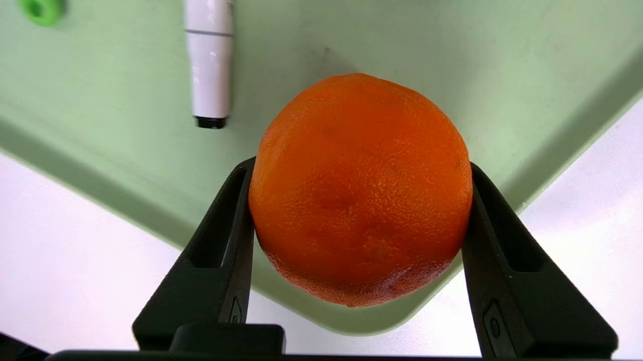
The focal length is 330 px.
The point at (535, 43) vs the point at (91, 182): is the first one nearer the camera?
Yes
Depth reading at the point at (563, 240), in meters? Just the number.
0.16
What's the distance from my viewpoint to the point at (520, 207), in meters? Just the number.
0.15
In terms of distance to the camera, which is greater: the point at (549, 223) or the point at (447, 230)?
point at (549, 223)
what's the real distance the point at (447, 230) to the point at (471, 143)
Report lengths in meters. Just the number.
0.08
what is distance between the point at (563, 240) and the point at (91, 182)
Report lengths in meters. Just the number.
0.24
